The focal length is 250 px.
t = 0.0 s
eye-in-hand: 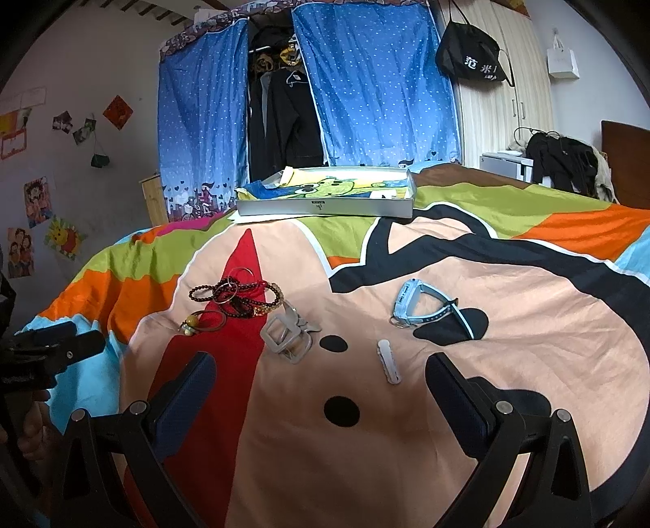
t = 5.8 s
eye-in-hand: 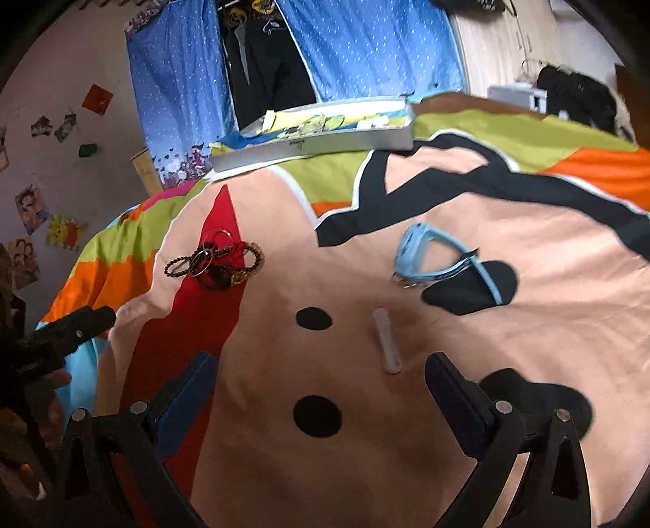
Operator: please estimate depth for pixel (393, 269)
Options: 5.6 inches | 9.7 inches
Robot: 9.7 inches
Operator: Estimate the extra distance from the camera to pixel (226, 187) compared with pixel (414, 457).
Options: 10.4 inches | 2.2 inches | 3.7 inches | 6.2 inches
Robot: 10.4 inches
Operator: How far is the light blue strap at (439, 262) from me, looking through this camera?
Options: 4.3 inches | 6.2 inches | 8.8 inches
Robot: 8.8 inches
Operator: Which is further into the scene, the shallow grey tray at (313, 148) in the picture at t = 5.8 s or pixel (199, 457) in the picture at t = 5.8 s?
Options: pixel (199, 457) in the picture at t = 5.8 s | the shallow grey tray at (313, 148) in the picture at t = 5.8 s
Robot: the shallow grey tray at (313, 148) in the picture at t = 5.8 s
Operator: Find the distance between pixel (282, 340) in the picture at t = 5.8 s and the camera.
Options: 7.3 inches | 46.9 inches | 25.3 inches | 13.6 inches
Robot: 7.3 inches
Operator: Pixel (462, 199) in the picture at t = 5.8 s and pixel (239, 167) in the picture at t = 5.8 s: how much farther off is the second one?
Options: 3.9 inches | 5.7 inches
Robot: 5.7 inches
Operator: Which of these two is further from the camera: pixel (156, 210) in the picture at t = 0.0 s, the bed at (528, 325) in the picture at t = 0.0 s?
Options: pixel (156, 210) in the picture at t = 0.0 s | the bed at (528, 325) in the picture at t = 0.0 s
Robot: pixel (156, 210) in the picture at t = 0.0 s
